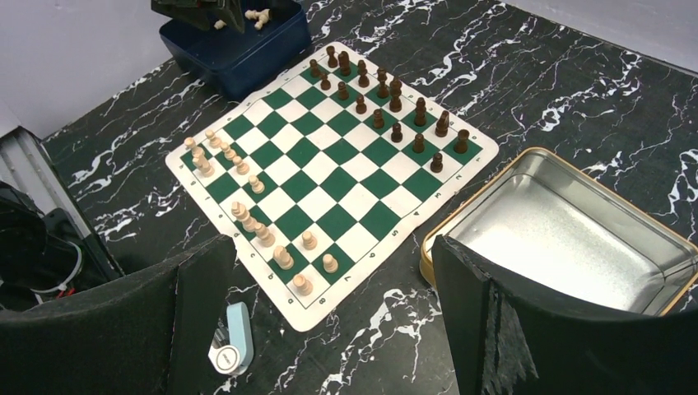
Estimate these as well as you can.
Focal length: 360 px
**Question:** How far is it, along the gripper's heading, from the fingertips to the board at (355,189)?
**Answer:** 21.6 centimeters.

